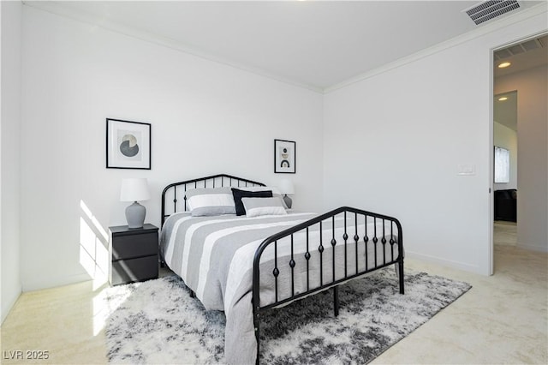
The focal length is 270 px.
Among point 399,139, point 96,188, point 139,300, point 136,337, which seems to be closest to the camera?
point 136,337

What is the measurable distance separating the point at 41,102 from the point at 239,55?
2353mm

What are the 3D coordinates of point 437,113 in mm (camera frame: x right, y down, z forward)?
(2163, -914, 3545)

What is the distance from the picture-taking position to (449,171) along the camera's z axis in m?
3.42

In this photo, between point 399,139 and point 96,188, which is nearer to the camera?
point 96,188

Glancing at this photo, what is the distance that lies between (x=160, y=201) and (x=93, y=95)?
4.52 ft

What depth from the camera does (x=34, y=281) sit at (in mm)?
2602

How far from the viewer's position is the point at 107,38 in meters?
3.02

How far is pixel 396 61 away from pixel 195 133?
3078 millimetres

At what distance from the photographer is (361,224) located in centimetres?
253

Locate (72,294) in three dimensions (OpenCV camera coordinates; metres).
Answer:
(-1.90, 1.05, 2.52)

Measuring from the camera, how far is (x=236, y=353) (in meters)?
1.45

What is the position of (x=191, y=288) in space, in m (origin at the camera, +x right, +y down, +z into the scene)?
(-0.66, 0.85, 2.15)

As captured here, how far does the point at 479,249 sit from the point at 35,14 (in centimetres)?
539

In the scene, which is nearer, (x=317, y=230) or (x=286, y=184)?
(x=317, y=230)

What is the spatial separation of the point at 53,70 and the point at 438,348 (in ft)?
13.5

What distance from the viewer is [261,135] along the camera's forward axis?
14.1ft

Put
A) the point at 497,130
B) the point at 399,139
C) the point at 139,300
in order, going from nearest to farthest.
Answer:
the point at 139,300, the point at 399,139, the point at 497,130

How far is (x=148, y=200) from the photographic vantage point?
3.26m

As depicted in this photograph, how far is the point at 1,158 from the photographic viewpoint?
80.6 inches

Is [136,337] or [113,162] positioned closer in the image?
[136,337]

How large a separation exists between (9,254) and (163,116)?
6.57 feet

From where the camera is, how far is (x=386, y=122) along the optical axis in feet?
13.5
